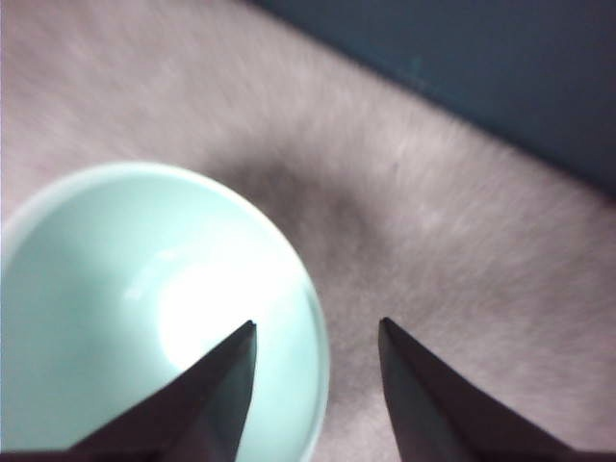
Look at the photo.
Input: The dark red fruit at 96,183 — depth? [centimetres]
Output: This photo doesn't show any dark red fruit.
Input: How far does the spot at pixel 547,169 lie from the point of view of this shot? [centimetres]
Output: It's roughly 16.6 cm from the lens.
Input: Point to the grey worktop.
Output: 452,242
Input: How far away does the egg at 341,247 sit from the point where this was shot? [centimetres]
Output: I don't see an egg.
Input: Looking at this photo, what's the depth of the spot at pixel 464,305? [centimetres]
Output: 16.8 cm or so.
